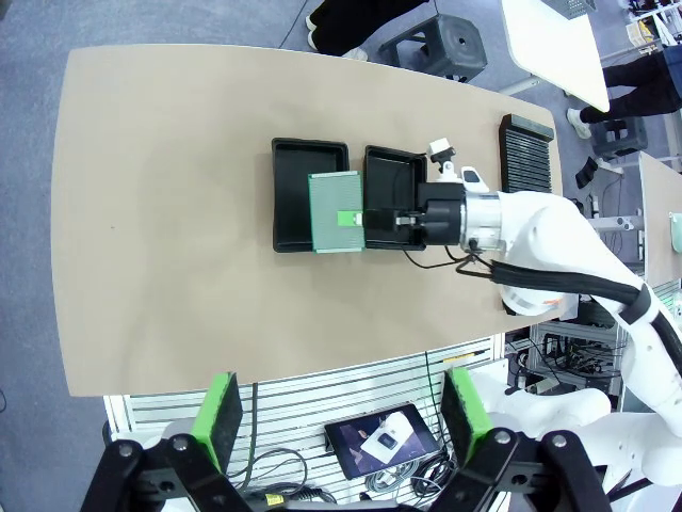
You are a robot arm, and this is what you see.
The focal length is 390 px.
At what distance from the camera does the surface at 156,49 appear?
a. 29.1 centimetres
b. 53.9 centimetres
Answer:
b
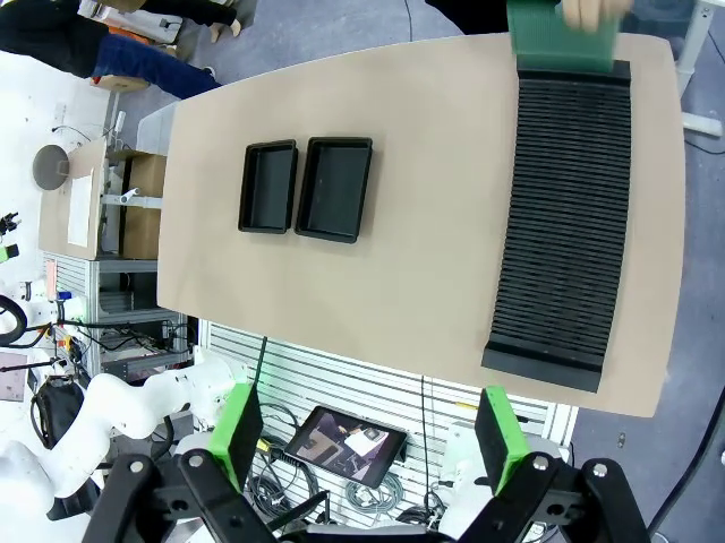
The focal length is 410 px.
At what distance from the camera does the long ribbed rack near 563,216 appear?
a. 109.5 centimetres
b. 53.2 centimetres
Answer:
b
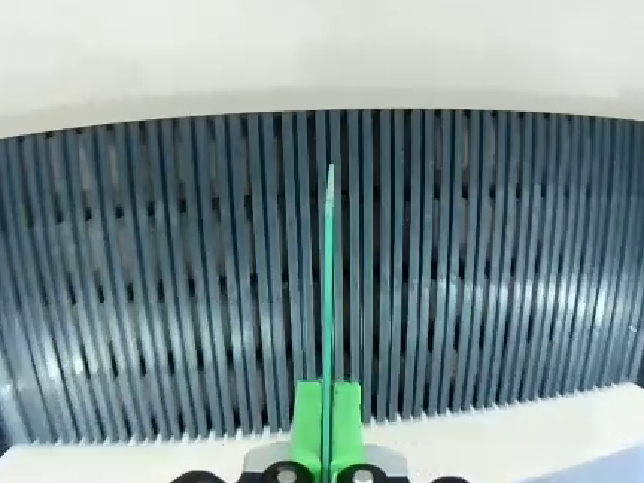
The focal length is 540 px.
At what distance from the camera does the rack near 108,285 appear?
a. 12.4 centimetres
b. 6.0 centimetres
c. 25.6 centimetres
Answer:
c
